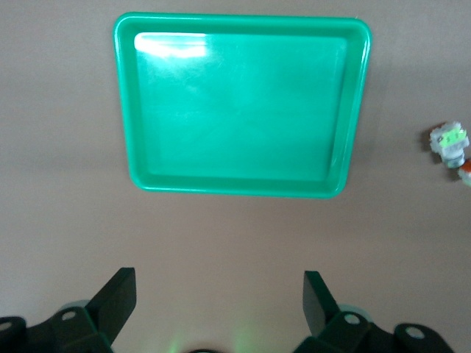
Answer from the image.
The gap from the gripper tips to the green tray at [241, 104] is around 0.312m.
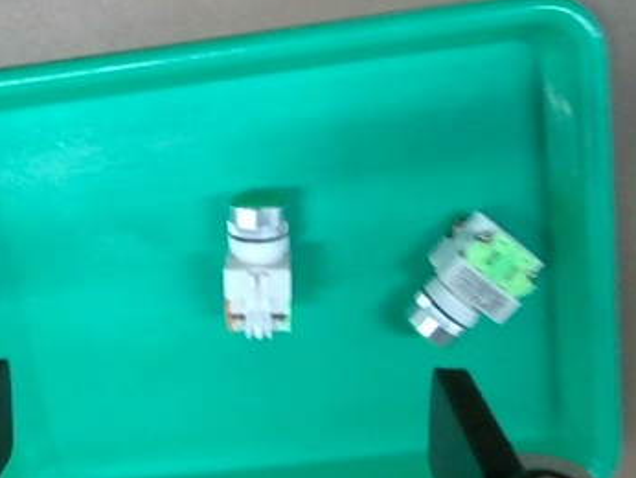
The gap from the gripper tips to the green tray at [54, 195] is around 0.216m.
